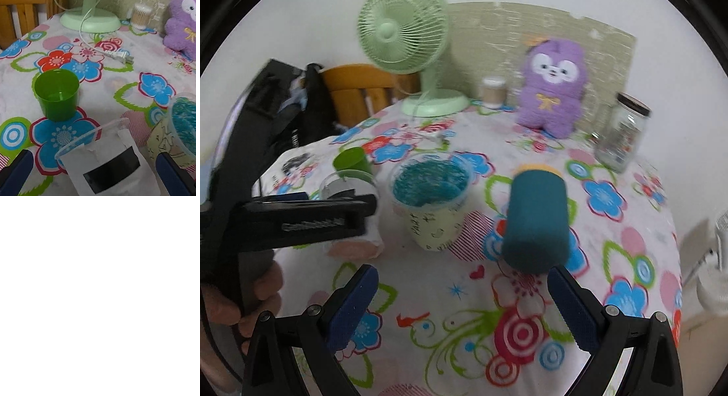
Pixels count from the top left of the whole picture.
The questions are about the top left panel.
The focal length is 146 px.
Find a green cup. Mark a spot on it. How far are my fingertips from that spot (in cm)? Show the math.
Where the fingertips would meet: at (93, 147), depth ≈ 13.1 cm
Green cup: at (56, 95), depth ≈ 19.5 cm
Forward = object depth - fingertip depth = 19.5 - 13.1 = 6.4 cm
Right of the fingertips ≈ -5.1 cm
Down from the fingertips ≈ -5.3 cm
Straight-line distance = √(forward² + right² + down²) = √(6.4² + (-5.1)² + (-5.3)²) = 9.7 cm
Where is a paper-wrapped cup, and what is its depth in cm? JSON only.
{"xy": [111, 178], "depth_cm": 9.4}
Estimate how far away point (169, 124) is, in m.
0.120
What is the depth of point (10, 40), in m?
0.611
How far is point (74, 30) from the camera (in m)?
0.329
